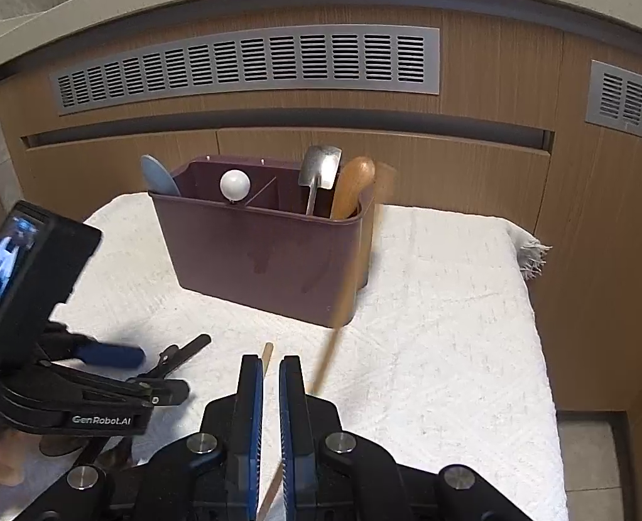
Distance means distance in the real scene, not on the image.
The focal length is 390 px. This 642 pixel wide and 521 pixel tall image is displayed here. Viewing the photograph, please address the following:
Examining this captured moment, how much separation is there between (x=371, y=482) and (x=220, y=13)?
0.50 metres

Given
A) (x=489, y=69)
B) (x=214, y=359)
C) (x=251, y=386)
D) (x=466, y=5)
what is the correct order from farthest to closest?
(x=489, y=69) > (x=466, y=5) > (x=214, y=359) > (x=251, y=386)

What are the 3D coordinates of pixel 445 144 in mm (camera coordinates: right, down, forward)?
(154, -140, 440)

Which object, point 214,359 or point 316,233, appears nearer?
point 316,233

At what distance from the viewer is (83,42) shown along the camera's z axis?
43.6 centimetres

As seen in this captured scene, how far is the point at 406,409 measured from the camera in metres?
0.25

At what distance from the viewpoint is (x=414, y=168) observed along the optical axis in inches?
18.48

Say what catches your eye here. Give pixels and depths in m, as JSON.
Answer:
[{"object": "white cloth", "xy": [456, 341], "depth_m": 0.304}, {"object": "wooden chopstick", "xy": [345, 292], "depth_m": 0.302}]

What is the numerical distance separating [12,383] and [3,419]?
0.02 meters

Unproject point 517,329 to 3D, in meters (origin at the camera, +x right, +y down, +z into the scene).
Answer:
(0.176, 0.060, 0.308)

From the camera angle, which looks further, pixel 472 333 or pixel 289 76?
pixel 289 76

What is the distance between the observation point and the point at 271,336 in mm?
314

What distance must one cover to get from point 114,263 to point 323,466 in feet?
1.33

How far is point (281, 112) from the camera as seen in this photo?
0.47 m

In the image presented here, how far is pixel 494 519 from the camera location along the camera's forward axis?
0.06 m

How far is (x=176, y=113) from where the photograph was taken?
49.6cm

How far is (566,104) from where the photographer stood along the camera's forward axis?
14.55 inches

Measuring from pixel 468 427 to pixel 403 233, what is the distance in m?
0.25
